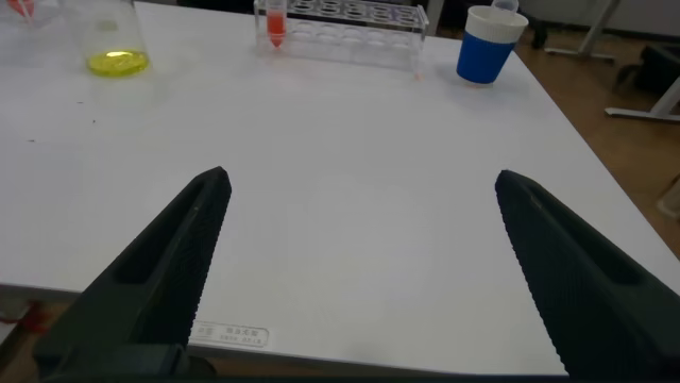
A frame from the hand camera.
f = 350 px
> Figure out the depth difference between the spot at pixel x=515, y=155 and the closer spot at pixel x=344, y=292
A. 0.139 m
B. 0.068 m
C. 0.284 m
A
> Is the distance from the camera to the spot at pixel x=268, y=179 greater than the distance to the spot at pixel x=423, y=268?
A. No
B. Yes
B
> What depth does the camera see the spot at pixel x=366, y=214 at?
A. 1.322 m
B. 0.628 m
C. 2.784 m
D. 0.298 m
D
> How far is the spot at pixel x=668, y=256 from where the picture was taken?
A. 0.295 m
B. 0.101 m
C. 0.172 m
A
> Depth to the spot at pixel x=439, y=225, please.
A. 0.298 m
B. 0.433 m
A
